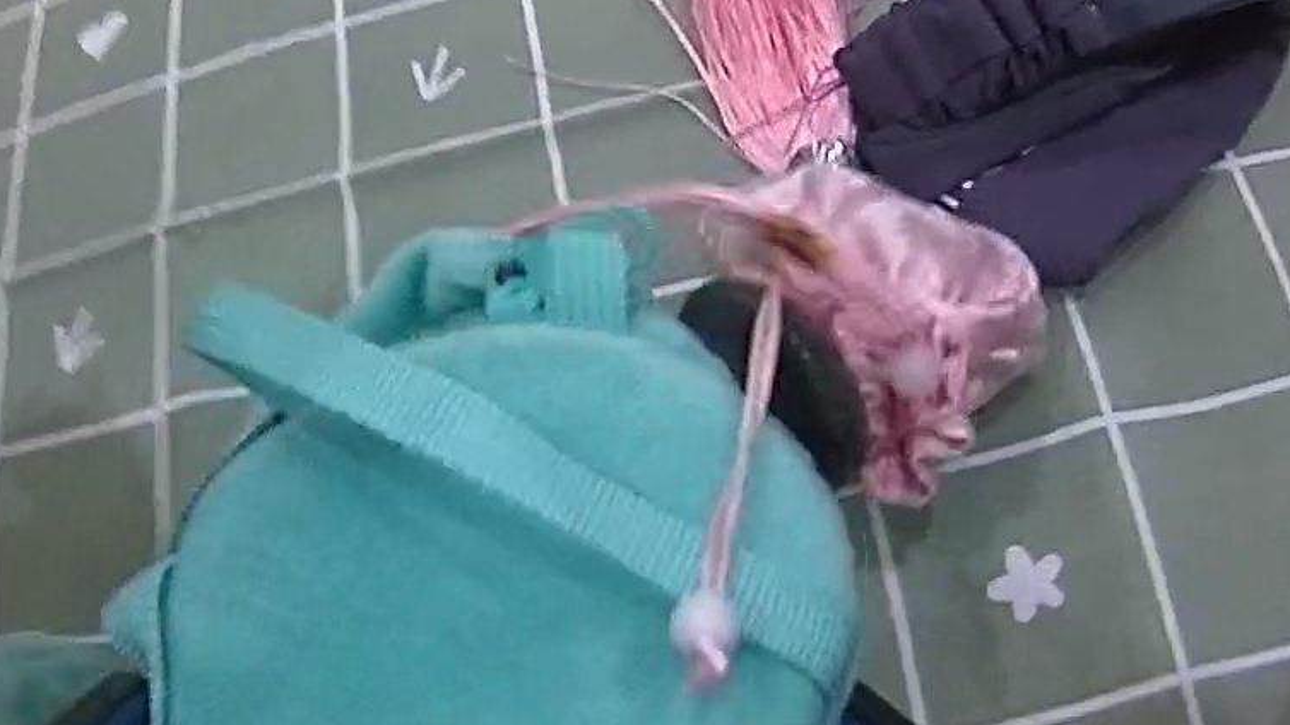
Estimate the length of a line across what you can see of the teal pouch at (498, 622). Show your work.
Physical span ≈ 8.3 cm
Edges: (124, 655), (856, 592)
Span in pixels = √((856 − 124)² + (655 − 592)²) = 735 px
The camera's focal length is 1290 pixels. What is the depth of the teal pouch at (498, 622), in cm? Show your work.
Distance from the camera = focal length × physical span ÷ span in pixels = 1290 × 8.3 ÷ 735 = 14.6 cm
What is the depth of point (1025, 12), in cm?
21.6
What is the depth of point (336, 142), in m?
0.291
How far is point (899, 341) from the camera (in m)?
0.199
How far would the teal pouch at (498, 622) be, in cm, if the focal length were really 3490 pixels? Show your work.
Distance from the camera = focal length × physical span ÷ span in pixels = 3490 × 8.3 ÷ 735 = 39.4 cm
